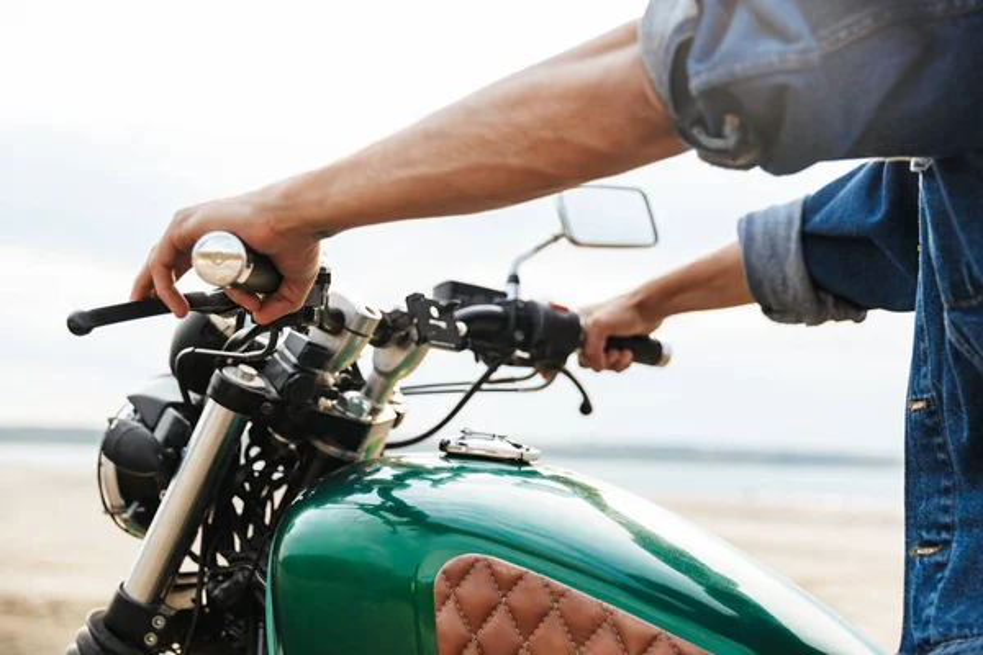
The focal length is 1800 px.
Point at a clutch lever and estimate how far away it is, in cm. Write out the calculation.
Location: (144, 310)
Edge pixels: (67, 321), (230, 298)
Apparent size = √((230 − 67)² + (321 − 298)²) = 165 px
Actual size ≈ 13.6 cm
Distance = focal length × actual size / apparent size = 1800 × 13.6 / 165 = 148.4 cm
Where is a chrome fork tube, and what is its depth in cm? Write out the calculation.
Location: (184, 503)
Edge pixels: (138, 601), (228, 410)
Apparent size = √((228 − 138)² + (601 − 410)²) = 211 px
Actual size ≈ 19.2 cm
Distance = focal length × actual size / apparent size = 1800 × 19.2 / 211 = 163.8 cm
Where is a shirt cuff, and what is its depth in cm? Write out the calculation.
Location: (787, 269)
Edge pixels: (751, 213), (819, 323)
Apparent size = √((819 − 751)² + (323 − 213)²) = 129 px
Actual size ≈ 13.3 cm
Distance = focal length × actual size / apparent size = 1800 × 13.3 / 129 = 185.6 cm
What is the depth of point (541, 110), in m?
1.232
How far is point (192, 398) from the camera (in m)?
1.732
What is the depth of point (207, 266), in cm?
136.1
